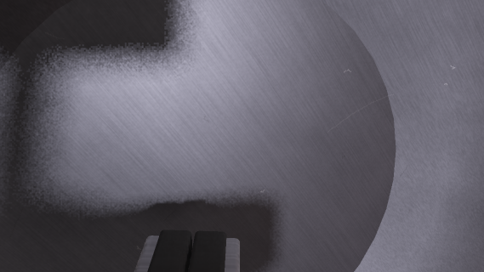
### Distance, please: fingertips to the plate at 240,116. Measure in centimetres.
4.6 cm

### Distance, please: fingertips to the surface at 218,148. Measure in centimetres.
3.5 cm

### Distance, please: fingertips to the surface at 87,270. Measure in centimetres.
4.2 cm

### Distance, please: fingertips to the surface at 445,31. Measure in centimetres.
11.4 cm

